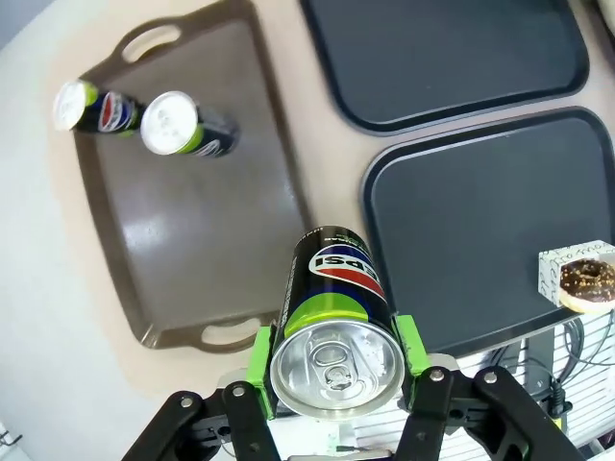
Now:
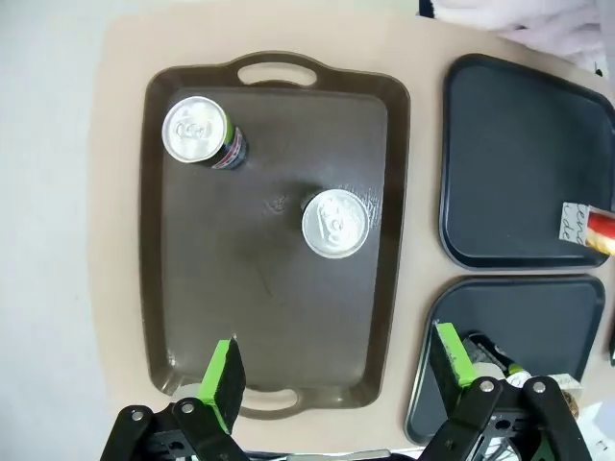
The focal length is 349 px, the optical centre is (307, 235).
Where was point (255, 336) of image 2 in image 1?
[205, 271]
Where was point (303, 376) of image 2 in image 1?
[261, 302]
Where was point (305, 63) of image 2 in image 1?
[163, 23]
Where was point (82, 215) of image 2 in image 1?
[60, 216]
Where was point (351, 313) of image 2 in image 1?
[280, 222]
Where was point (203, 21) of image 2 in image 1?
[97, 34]
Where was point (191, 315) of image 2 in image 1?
[151, 268]
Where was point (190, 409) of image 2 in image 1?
on the gripper
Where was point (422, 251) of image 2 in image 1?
[330, 135]
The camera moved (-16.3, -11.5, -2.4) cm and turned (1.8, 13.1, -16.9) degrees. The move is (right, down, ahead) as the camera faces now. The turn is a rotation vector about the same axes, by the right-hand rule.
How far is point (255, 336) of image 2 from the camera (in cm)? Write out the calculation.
Match in image 1: (205, 271)
Lens distortion: small
Corrected for the turn = (205, 271) rotated by (-1.8, -13.1, 16.9) degrees = (102, 239)
Disparity in x = 102 - 255 = -153 px
Pixels from centre = 102 - 307 = -205 px
Depth = (focal length * move right - pixels from centre * move ahead) / disparity = (349 * (-16.3) - (-205) * (-2.4)) / (-153) = (-5688.7 - 492) / (-153) = -6180.7 / (-153) = 40.4 cm
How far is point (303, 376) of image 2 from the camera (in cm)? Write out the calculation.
Match in image 1: (261, 302)
Lens distortion: too large to triangulate
Depth: about 41.1 cm
